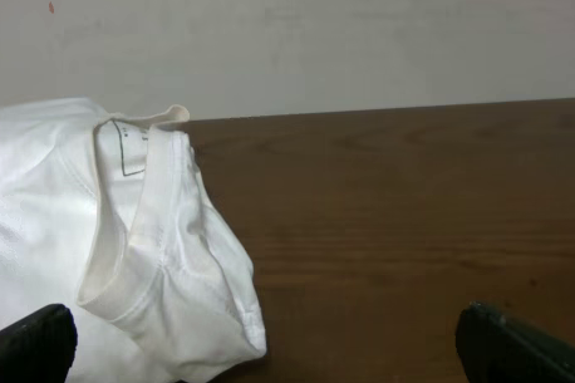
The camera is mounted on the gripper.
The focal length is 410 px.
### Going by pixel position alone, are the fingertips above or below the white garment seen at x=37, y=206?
below

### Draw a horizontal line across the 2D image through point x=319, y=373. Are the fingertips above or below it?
above

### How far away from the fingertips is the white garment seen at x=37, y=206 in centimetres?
15.7

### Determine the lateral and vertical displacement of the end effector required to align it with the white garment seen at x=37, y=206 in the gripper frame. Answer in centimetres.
left by 11.4, then down by 2.8

